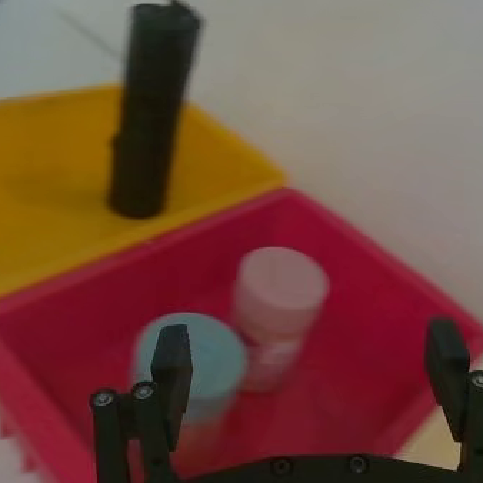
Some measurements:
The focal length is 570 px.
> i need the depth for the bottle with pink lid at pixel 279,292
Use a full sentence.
The bottle with pink lid at pixel 279,292 has a depth from the camera of 31.0 cm.
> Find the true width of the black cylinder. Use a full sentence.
The span of the black cylinder from edge to edge is 4.0 cm.
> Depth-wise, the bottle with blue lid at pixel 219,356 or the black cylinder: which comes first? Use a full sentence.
Out of the bottle with blue lid at pixel 219,356 and the black cylinder, closest to the camera is the bottle with blue lid.
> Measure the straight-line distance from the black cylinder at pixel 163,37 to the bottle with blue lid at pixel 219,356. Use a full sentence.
Going straight from the black cylinder at pixel 163,37 to the bottle with blue lid at pixel 219,356 covers 21.2 cm.
